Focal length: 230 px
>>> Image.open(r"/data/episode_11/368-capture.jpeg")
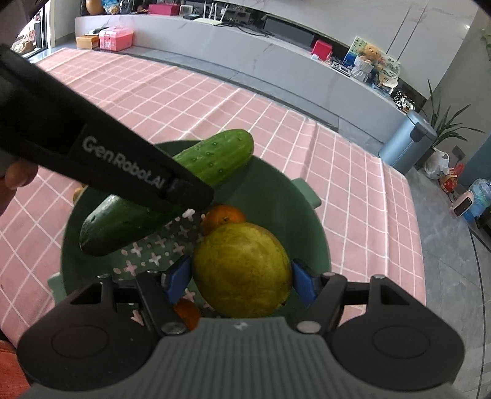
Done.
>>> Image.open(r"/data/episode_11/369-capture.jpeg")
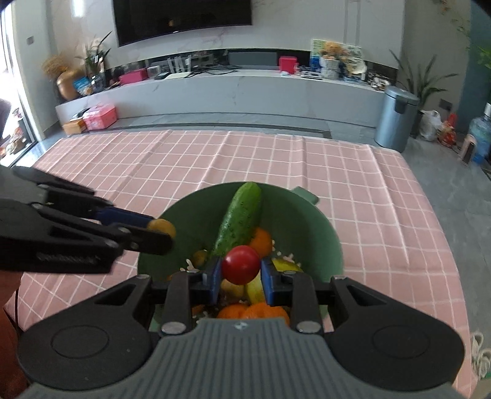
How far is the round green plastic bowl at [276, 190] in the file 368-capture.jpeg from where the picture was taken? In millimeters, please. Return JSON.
{"estimate_mm": 209}
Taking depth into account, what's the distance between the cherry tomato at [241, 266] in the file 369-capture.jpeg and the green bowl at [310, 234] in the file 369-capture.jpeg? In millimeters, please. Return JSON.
{"estimate_mm": 138}
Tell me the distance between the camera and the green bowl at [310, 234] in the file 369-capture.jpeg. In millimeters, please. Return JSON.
{"estimate_mm": 251}
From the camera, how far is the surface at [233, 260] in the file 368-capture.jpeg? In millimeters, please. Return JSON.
{"estimate_mm": 114}
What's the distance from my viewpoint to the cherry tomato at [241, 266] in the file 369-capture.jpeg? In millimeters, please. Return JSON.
{"estimate_mm": 136}
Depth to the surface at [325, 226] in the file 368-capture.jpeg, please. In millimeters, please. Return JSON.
{"estimate_mm": 292}
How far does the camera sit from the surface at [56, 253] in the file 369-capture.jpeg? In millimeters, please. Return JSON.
{"estimate_mm": 81}
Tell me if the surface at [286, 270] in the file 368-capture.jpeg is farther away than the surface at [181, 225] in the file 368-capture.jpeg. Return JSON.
{"estimate": false}
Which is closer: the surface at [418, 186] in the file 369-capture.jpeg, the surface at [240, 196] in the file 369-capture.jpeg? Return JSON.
{"estimate": "surface at [240, 196] in the file 369-capture.jpeg"}
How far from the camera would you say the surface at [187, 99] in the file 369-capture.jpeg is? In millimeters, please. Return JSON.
{"estimate_mm": 1665}
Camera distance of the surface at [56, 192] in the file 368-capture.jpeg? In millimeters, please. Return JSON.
{"estimate_mm": 215}
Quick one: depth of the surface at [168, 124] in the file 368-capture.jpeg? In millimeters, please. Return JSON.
{"estimate_mm": 332}
